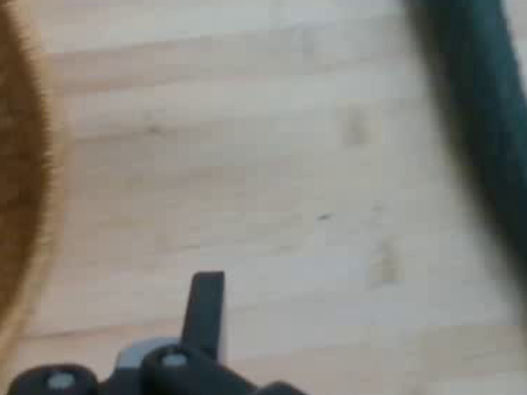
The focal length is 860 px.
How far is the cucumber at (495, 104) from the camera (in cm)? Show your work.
Physical size ≈ 3.5 cm
Endpoints: (459, 116), (524, 96)
Apparent size = √((524 − 459)² + (116 − 96)²) = 68 px
Depth = focal length × physical size / apparent size = 860 × 3.5 / 68 = 44.3 cm
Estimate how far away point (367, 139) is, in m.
0.444
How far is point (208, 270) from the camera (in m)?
0.418
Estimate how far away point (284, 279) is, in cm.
42.0
